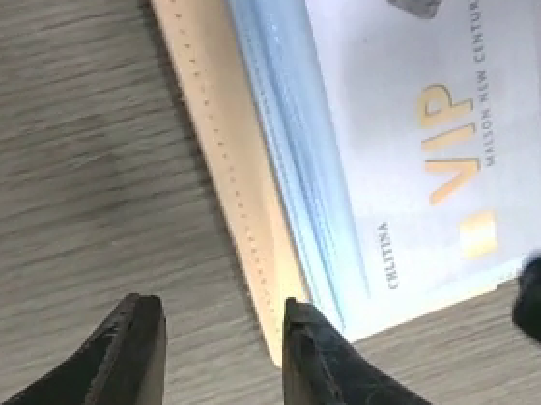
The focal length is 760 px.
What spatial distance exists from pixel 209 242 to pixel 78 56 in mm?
49

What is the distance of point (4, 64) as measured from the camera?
5.46 inches

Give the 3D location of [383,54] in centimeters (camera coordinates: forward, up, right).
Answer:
(15.3, 2.9, 2.2)

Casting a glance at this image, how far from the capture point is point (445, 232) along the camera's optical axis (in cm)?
17.5

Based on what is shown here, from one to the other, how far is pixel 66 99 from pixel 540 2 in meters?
0.10

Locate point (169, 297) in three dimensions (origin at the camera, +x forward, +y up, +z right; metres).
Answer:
(0.169, -0.021, -0.023)

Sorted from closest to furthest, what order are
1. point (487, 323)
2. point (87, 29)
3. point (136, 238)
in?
1. point (87, 29)
2. point (136, 238)
3. point (487, 323)

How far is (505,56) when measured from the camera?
0.524 feet

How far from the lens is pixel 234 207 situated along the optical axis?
161mm

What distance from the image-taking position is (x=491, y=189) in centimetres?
17.3

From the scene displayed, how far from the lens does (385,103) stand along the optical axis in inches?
6.20

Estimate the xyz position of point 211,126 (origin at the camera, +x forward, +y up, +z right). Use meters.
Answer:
(0.153, 0.015, -0.012)

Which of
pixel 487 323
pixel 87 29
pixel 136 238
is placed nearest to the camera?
pixel 87 29

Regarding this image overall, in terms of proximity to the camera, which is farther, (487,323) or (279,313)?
(487,323)

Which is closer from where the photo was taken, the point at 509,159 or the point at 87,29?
the point at 87,29

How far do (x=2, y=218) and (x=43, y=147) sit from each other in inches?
0.69

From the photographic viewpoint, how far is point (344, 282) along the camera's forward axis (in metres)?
0.17

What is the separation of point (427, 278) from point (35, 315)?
0.09 metres

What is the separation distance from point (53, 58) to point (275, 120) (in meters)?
0.04

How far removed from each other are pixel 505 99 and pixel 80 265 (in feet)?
0.32

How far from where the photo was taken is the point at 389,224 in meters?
0.17

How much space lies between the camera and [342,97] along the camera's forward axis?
0.508 feet
